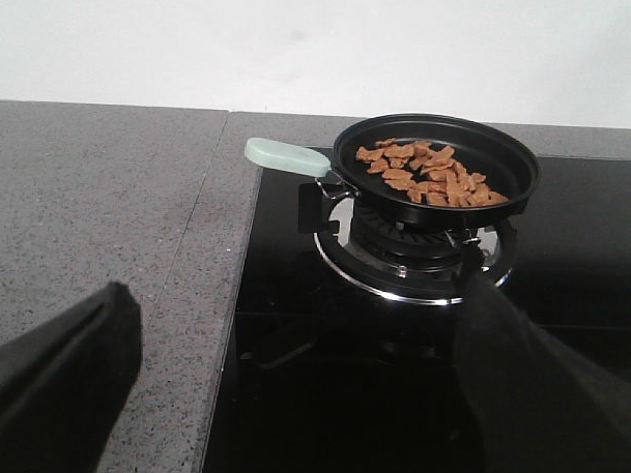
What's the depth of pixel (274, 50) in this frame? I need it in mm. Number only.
627
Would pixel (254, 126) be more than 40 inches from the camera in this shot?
no
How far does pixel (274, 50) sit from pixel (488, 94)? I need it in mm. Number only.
285
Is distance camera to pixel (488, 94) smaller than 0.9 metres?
yes
